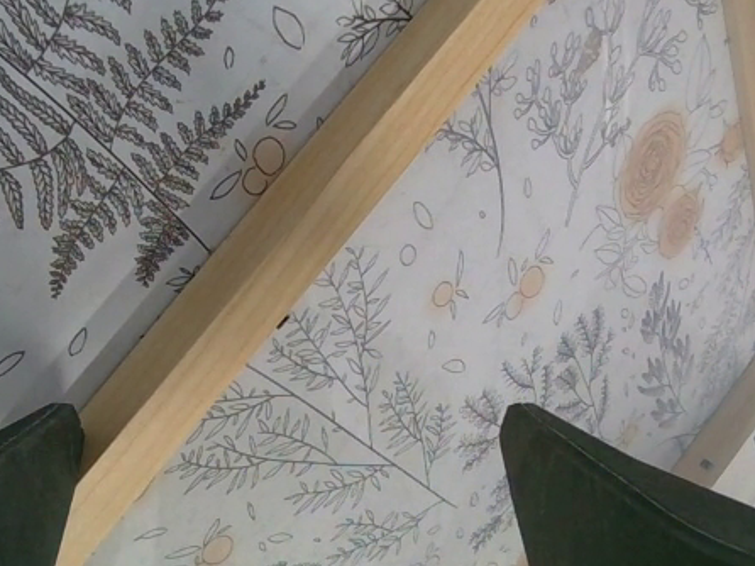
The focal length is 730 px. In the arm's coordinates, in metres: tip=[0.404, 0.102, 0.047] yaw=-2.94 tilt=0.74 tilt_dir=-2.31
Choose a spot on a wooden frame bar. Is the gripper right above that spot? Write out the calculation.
Wooden frame bar: pixel (144, 412)
Where the gripper would land: (245, 373)
Offset right in the image ≈ -0.024 m
Offset up in the image ≈ -0.002 m
Image right, in the arm's axes = (cos(yaw), sin(yaw)) = (cos(-2.94), sin(-2.94)) = (-0.980, -0.200)
Image up, in the arm's axes = (-sin(yaw), cos(yaw)) = (0.200, -0.980)
Move = offset right × image right + offset up × image up = -0.024 × (-0.980, -0.200) + (-0.002) × (0.200, -0.980) = (0.023, 0.007) m
Target = tip + move = (0.404, 0.102) + (0.023, 0.007) = (0.427, 0.109) m
Length of the move = √(0.023² + 0.007²) = 0.024 m
Lined up (within 0.02 m)? 0.024 ≥ 0.02, so no
